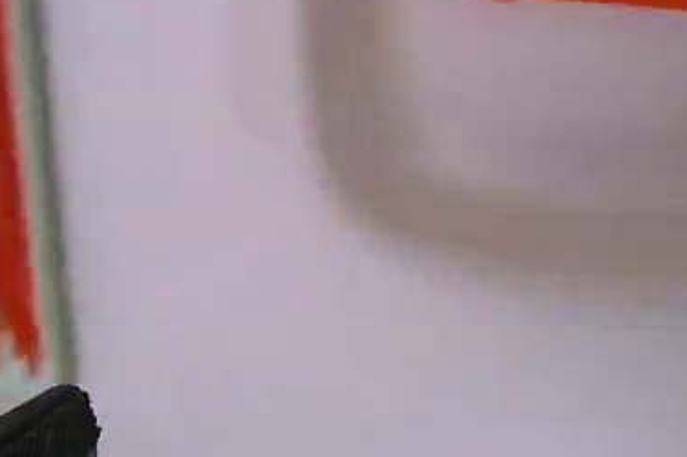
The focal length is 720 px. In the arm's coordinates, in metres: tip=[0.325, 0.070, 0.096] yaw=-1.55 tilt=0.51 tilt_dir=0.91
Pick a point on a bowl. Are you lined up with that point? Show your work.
Bowl: pixel (616, 152)
Spot straight below the gripper: (619, 216)
Gap right in the picture ≈ -0.002 m
Gap up in the picture ≈ 0.019 m
Picture right, in the arm's axes = (cos(yaw), sin(yaw)) = (cos(-1.55), sin(-1.55)) = (0.021, -1.000)
Picture up, in the arm's axes = (-sin(yaw), cos(yaw)) = (1.000, 0.021)
Move = gap right × picture right + gap up × picture up = -0.002 × (0.021, -1.000) + 0.019 × (1.000, 0.021) = (0.019, 0.002) m
Goal = tip + move = (0.325, 0.070) + (0.019, 0.002) = (0.344, 0.072) m
Length of the move = √(0.019² + 0.002²) = 0.019 m
Lined up (within 0.02 m)? 0.019 < 0.02, so yes
